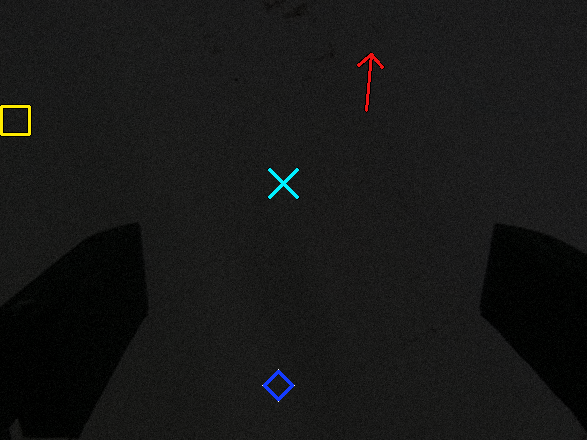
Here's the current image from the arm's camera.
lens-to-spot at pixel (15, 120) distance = 21.9 centimeters
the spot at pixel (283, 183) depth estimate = 21.8 centimeters
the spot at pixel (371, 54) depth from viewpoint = 23.4 centimeters
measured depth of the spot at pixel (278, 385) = 19.9 centimeters
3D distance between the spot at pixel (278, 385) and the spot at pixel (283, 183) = 10.4 centimeters
